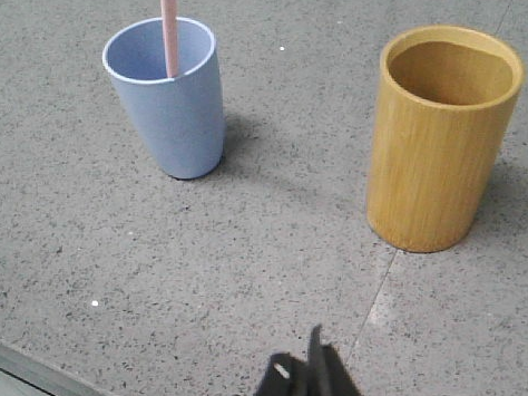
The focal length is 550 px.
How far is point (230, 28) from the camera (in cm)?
58.9
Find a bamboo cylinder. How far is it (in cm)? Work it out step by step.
Position in the image: (450, 79)
Edges: (389, 242), (467, 27)
Size in the image = √((467 - 389)² + (242 - 27)²) = 229 px
True size ≈ 14.9 cm
Distance = focal length · true size / size in the image = 550 · 14.9 / 229 = 35.8 cm
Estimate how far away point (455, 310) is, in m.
0.37
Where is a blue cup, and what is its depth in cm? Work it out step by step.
Position in the image: (176, 113)
Edges: (130, 117), (218, 76)
Size in the image = √((218 - 130)² + (117 - 76)²) = 97 px
True size ≈ 7.1 cm
Distance = focal length · true size / size in the image = 550 · 7.1 / 97 = 40.3 cm
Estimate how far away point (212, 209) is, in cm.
43.3
